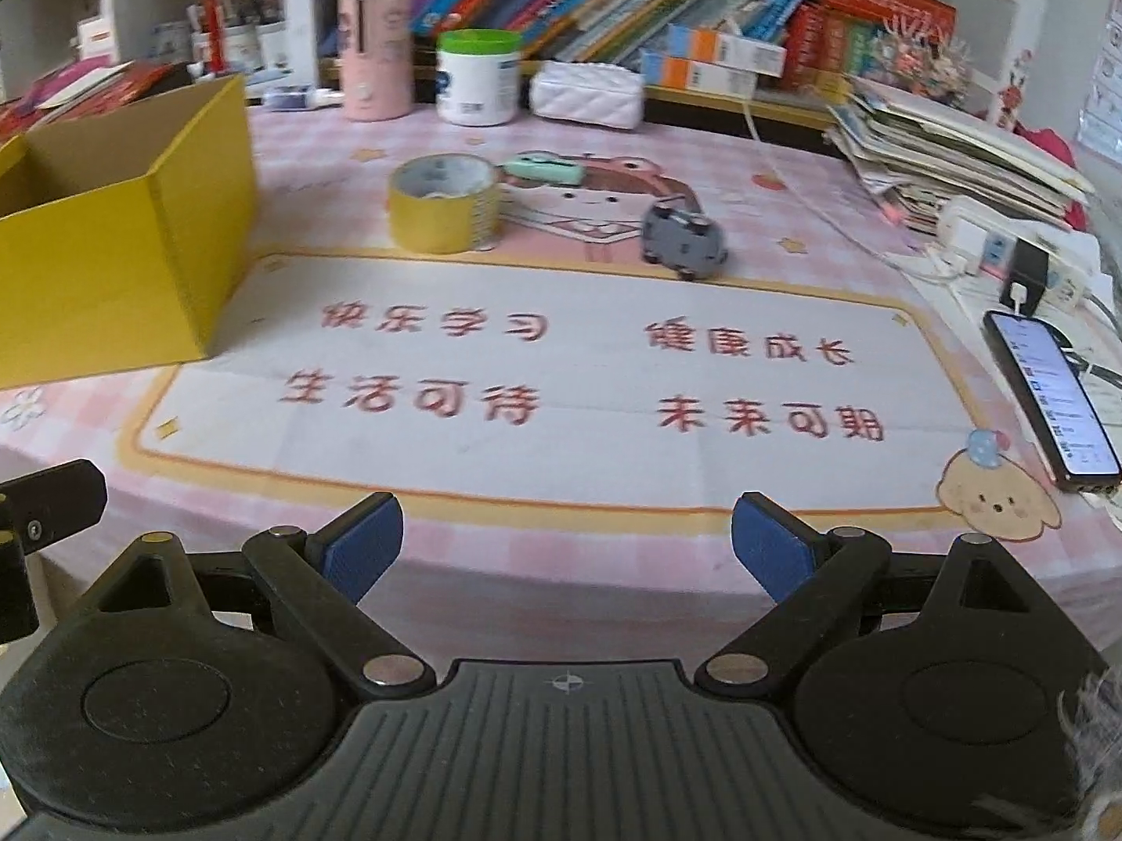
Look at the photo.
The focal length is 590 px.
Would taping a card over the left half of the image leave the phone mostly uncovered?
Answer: Yes
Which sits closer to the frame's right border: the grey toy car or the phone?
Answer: The phone
